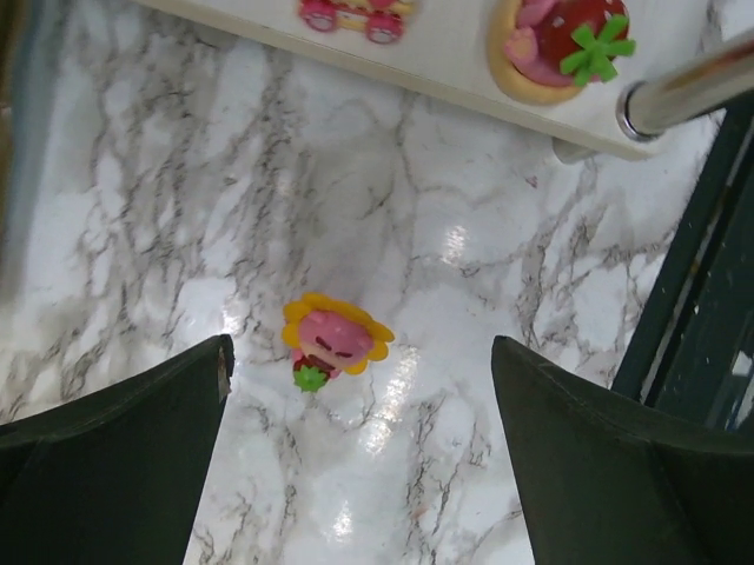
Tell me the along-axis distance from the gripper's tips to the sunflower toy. 4.3 cm
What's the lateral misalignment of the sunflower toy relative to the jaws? 1.6 cm to the left
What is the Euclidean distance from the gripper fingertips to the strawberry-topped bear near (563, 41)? 13.8 cm
